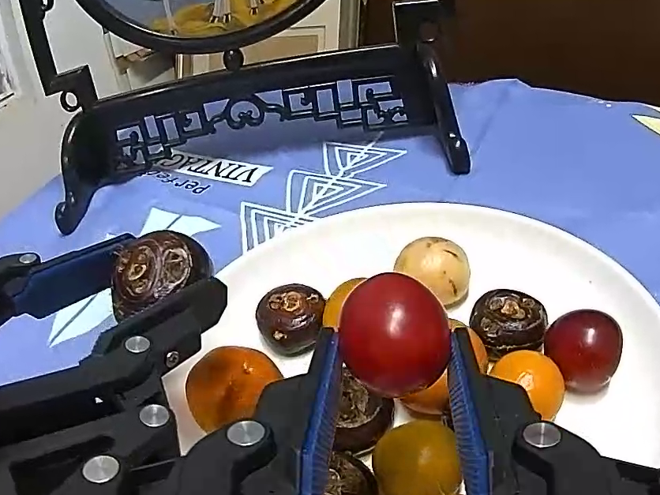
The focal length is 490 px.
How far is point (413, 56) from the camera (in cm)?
42.7
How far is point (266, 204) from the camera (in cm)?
39.0
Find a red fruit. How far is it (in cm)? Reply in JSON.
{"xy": [394, 328], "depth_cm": 10.8}
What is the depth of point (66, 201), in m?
0.386
